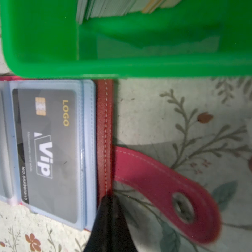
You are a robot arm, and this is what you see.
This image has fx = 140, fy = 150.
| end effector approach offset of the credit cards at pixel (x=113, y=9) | 28 millimeters. |
